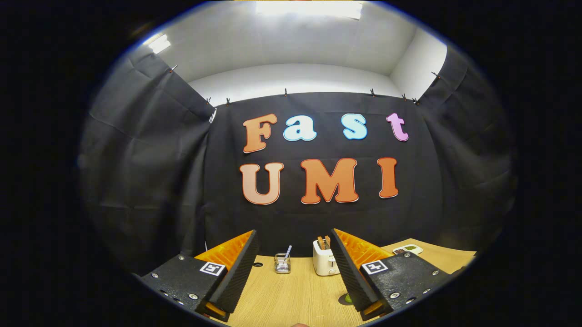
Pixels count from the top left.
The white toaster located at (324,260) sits 494 millimeters from the camera.
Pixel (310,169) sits 910 millimeters from the camera.
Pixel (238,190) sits 945 millimeters from the camera.
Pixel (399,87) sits 1559 millimeters from the camera.
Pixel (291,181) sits 907 millimeters from the camera.
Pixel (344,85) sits 1635 millimeters from the camera.
